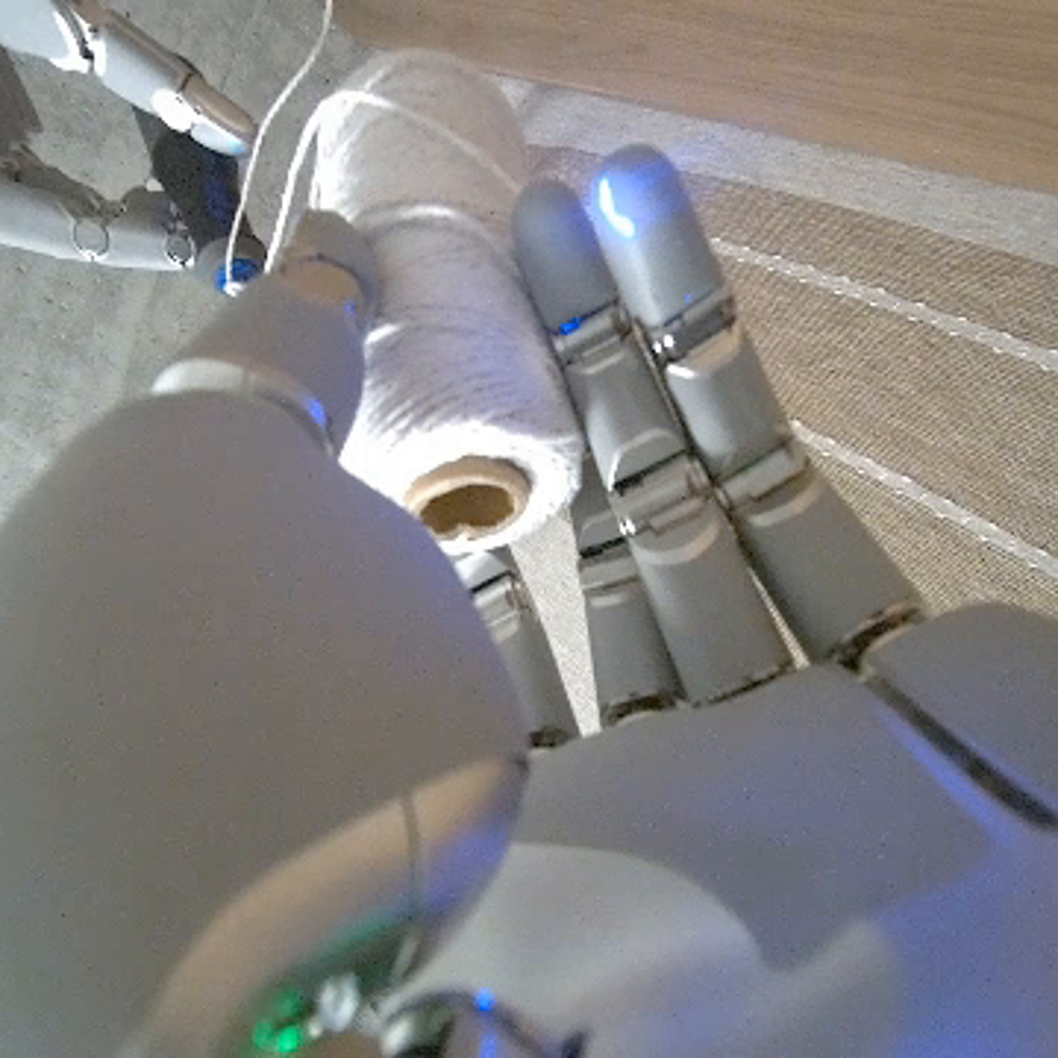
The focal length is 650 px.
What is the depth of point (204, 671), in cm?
5.0
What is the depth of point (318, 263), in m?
0.105
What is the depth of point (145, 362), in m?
0.972
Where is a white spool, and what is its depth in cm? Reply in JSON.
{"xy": [462, 445], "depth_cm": 11.0}
